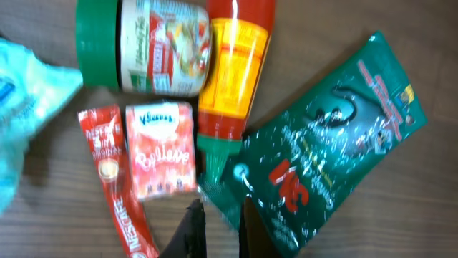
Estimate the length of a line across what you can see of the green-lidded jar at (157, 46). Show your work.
Real size ~ 8.2 cm
Opposite edges: (76, 39), (211, 51)
Size in pixels = sqrt((211 - 76)**2 + (51 - 39)**2) = 136 px
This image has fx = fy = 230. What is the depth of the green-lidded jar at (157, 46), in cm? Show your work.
Distance from the camera = focal length * real size / size in pixels = 230 * 8.2 / 136 = 13.9 cm
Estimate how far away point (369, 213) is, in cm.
30.6
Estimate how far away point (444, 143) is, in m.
0.35
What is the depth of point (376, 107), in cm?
27.7
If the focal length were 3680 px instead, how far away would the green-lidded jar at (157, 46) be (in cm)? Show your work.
Distance from the camera = focal length * real size / size in pixels = 3680 * 8.2 / 136 = 221.9 cm
